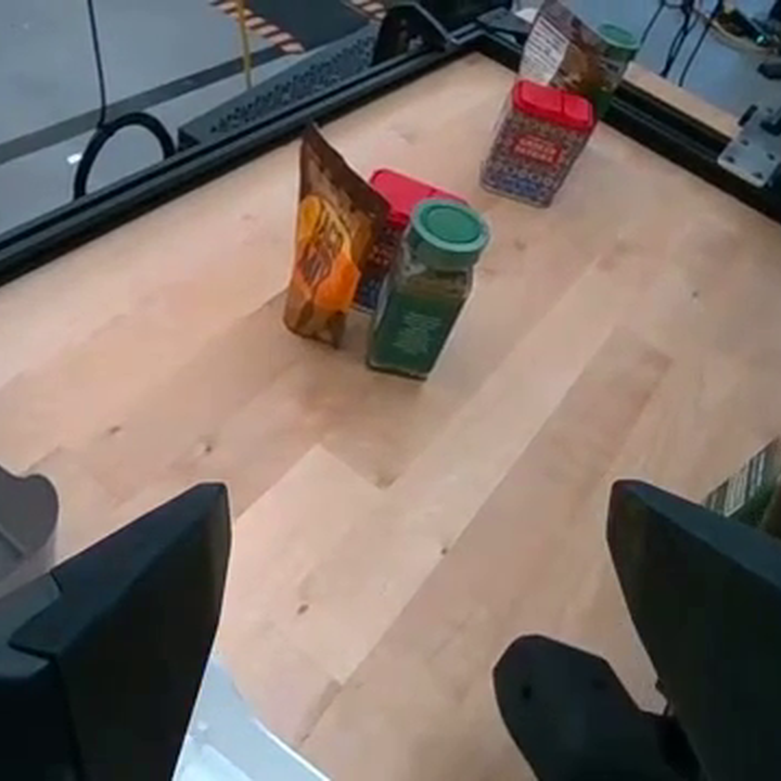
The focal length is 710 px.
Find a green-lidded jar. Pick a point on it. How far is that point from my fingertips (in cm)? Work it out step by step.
Where the fingertips would meet: at (411, 520), depth ≈ 11.0 cm
Green-lidded jar: at (430, 280), depth ≈ 38.1 cm
Ahead = object depth − fingertip depth = 38.1 − 11.0 = 27.1 cm
Right of the fingertips ≈ 3.6 cm
Down from the fingertips ≈ -8.2 cm
Straight-line distance = √(ahead² + right² + down²) = √(27.1² + 3.6² + (-8.2)²) = 28.5 cm
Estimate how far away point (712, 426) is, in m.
0.482
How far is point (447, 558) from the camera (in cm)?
37.3
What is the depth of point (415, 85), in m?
0.687
